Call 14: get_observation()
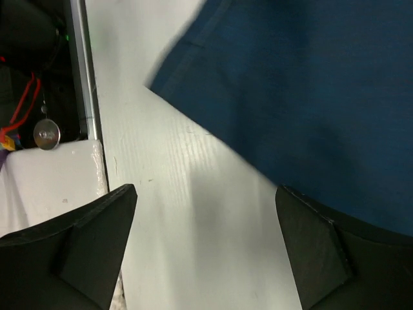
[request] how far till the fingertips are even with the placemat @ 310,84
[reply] 10.2 centimeters.
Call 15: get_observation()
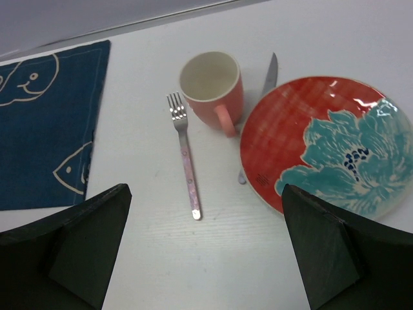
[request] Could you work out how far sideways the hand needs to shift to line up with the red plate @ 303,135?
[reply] Right 13.8 centimeters.
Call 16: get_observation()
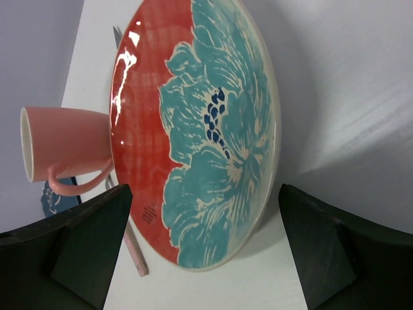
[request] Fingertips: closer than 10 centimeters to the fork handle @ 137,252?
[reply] No.
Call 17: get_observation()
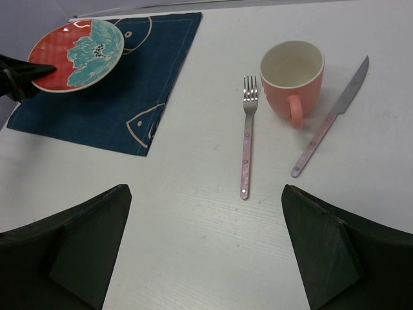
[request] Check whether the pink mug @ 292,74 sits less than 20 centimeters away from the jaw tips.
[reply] No.
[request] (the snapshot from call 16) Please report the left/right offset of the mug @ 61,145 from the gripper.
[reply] Left 14.7 centimeters.
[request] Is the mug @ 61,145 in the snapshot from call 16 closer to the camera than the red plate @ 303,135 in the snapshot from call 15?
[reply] Yes.
